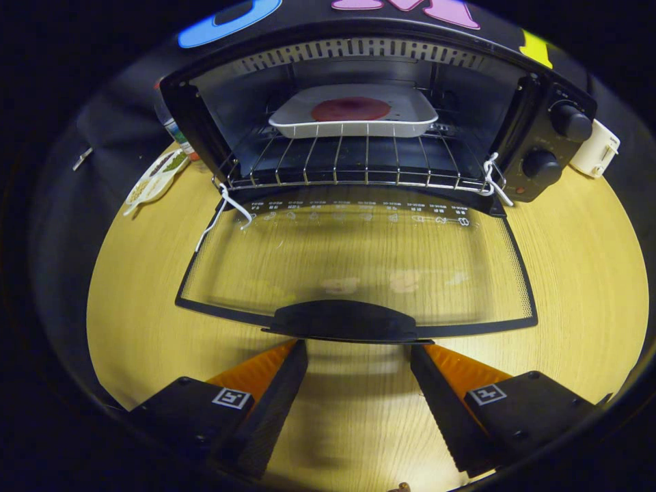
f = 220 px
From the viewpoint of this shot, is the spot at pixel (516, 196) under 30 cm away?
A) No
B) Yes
B)
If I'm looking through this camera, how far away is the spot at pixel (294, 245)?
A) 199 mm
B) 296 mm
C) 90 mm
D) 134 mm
A)
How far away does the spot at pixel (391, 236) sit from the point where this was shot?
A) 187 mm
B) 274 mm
A)
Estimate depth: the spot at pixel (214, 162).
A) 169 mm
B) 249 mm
A)
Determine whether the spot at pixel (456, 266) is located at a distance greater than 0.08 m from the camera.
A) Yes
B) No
A)
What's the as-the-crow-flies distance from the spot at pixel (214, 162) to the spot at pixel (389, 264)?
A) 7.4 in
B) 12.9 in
A)
